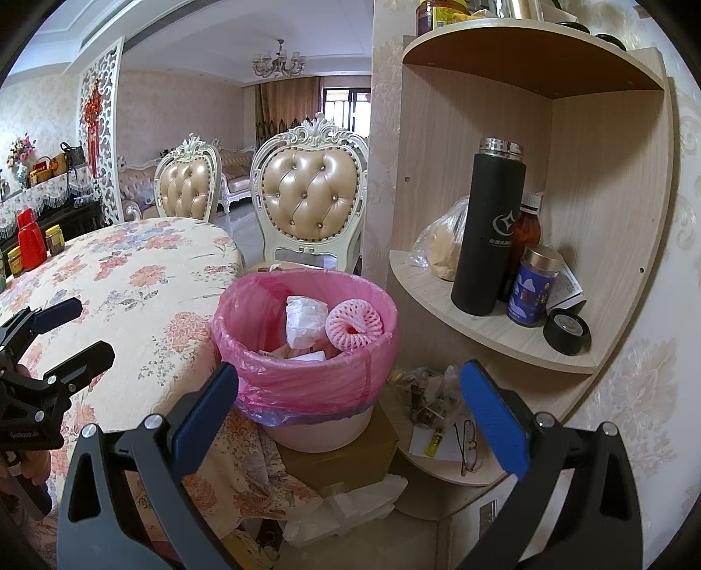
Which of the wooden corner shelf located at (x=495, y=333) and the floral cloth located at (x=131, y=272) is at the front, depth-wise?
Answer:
The wooden corner shelf is the nearer one.
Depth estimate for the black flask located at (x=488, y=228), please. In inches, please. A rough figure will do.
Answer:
I'd say 11 inches.
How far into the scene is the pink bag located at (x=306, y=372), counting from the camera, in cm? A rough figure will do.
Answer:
The camera is 25 centimetres from the pink bag located at (x=306, y=372).
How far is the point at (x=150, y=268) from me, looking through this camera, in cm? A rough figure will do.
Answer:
I'd say 47 centimetres.
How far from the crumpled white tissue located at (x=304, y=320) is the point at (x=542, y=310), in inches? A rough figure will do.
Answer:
Just about 13 inches.
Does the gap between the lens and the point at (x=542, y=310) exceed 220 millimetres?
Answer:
yes
